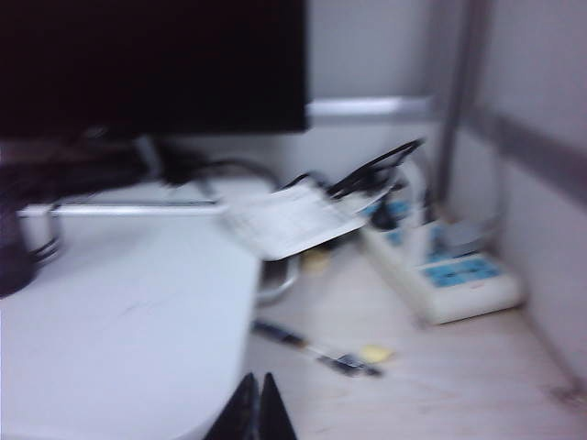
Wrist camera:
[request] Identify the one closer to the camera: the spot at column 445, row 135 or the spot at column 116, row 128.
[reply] the spot at column 116, row 128
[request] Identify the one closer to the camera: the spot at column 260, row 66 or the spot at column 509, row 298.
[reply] the spot at column 509, row 298
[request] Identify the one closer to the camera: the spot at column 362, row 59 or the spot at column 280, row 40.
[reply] the spot at column 280, row 40
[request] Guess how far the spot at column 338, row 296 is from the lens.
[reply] 44.5 centimeters
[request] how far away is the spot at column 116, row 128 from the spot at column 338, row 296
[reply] 34.3 centimeters
